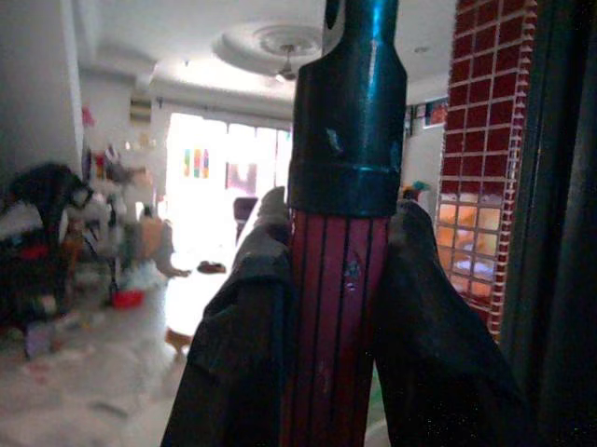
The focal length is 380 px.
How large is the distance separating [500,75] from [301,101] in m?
0.825

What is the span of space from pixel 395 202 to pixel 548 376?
89.1cm

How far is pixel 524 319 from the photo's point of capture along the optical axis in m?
0.731

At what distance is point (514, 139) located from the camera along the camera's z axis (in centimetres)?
72.5

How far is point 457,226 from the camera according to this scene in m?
0.824

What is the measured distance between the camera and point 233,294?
0.225 feet

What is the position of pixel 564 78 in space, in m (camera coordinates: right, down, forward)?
(0.482, -0.261, 0.696)

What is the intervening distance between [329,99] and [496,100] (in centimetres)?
81.8

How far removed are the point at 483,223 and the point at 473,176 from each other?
0.104m

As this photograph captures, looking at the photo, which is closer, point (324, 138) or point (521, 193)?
point (324, 138)

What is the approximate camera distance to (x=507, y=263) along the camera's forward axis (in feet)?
2.388

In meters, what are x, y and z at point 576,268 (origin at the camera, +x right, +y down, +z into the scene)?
(0.525, 0.092, 0.726)

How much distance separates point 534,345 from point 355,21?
86.8 cm

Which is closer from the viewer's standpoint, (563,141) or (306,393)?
(306,393)

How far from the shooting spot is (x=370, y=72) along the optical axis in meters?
0.065

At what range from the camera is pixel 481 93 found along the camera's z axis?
30.96 inches

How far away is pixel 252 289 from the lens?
0.066 meters

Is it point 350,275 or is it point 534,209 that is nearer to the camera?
point 350,275

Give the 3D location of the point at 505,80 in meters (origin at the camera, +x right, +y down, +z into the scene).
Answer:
(0.396, -0.274, 0.738)

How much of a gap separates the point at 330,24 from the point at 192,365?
6.3cm

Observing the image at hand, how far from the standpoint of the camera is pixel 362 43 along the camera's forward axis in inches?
2.54
